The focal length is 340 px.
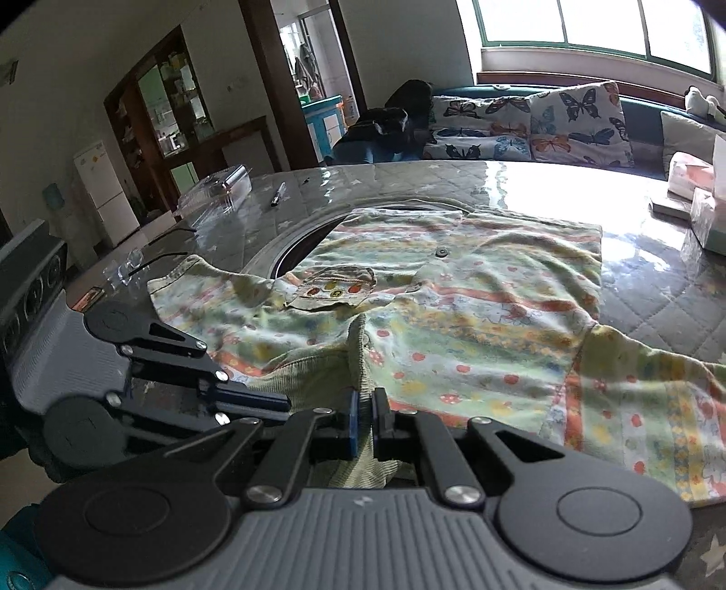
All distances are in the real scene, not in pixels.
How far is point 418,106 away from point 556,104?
80.7 centimetres

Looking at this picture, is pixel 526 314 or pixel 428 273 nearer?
pixel 526 314

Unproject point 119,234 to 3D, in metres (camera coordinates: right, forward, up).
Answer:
(-3.253, 3.513, 1.059)

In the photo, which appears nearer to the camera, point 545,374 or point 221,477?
point 221,477

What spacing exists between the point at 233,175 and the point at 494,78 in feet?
6.659

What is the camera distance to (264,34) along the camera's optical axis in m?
1.925

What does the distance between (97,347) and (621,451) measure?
12.45 inches

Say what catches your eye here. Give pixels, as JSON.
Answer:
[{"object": "bench", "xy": [658, 282]}]

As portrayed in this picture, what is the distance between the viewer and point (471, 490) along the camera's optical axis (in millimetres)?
56

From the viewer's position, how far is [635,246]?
0.929ft

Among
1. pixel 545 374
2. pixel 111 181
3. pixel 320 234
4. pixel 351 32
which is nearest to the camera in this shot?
pixel 545 374

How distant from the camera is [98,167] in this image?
9.789ft

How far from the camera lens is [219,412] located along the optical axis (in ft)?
0.582

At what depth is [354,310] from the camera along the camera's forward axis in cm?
29.8

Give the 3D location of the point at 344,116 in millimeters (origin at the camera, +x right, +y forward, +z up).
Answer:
(-248, 3690, 2481)

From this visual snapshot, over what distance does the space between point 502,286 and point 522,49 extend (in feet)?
8.599

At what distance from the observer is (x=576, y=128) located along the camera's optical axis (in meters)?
1.322

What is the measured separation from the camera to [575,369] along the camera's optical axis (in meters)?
0.194
